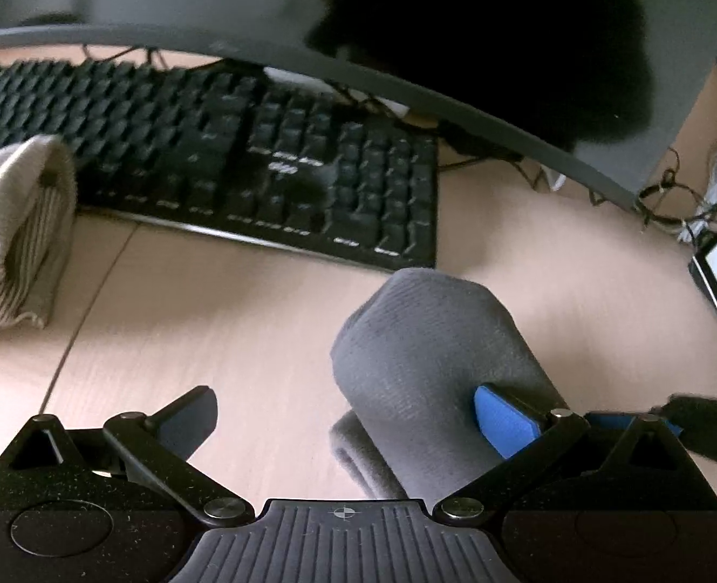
### Can you see the black keyboard? True or false?
true

### The point at (208, 407) is how far from the camera?
The depth is 123 mm.

### Which is more close to camera, the point at (11, 327) or the point at (223, 172)?
It looks like the point at (11, 327) is nearer.

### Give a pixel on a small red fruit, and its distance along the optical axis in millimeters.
The camera can't see the small red fruit from here.

### Find the monitor. Give the pixel, then the depth in millimeters.
(288, 18), 213 mm

